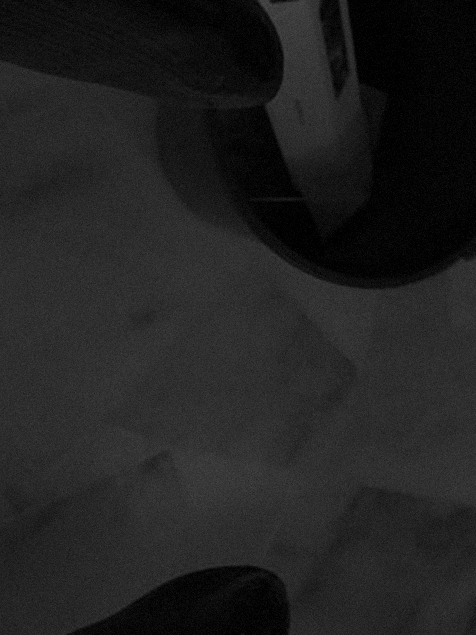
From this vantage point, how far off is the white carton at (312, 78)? 0.586 m
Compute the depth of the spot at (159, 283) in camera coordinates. 0.778 m
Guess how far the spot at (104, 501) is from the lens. 0.795 m
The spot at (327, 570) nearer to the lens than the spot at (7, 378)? no
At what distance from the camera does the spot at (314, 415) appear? 0.864 m
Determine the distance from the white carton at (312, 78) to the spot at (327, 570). 0.601 m
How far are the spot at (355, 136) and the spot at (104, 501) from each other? 0.465 m
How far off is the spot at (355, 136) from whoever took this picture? 0.703 m
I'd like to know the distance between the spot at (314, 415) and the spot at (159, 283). 0.249 m
